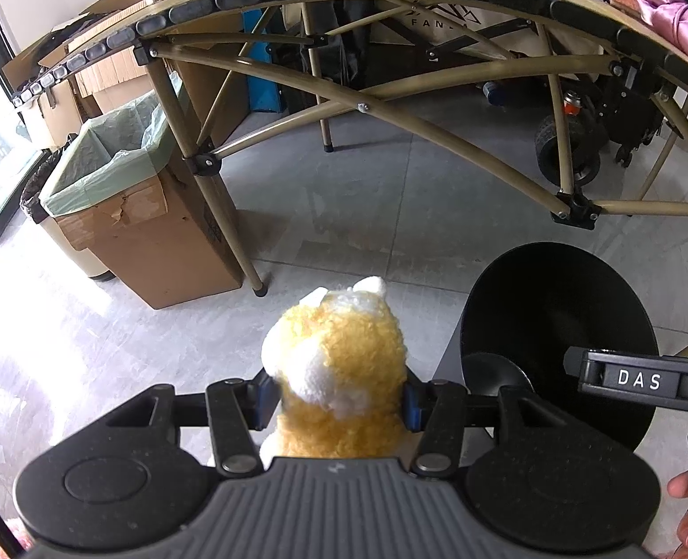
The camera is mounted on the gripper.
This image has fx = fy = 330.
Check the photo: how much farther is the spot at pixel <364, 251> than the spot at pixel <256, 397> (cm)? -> 52.6
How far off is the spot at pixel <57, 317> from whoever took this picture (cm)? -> 61.8
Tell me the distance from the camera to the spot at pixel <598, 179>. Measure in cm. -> 67.9
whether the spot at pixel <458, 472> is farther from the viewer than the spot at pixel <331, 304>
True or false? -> false
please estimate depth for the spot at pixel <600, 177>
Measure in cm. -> 68.2
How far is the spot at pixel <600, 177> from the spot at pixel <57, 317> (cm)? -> 150.5
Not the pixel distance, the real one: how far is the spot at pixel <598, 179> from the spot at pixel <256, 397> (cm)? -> 98.3
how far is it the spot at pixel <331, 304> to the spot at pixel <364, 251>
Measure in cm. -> 51.2
